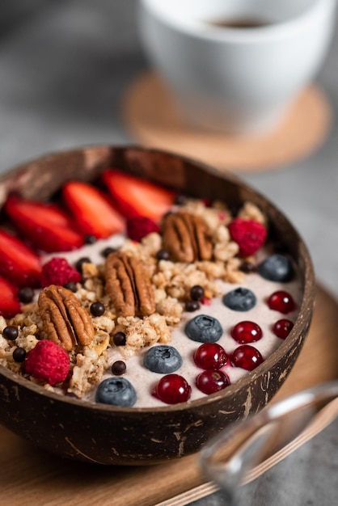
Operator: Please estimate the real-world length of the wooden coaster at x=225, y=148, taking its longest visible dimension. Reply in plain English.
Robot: About 4.2 inches, I think.
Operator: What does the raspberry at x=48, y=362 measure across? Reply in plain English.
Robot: Looks like 0.6 inches.
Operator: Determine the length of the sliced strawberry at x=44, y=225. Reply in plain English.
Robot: It's 1.4 inches long.
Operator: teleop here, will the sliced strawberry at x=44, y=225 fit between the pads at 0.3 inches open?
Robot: No.
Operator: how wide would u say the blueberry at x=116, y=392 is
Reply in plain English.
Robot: The blueberry at x=116, y=392: about 0.5 inches.
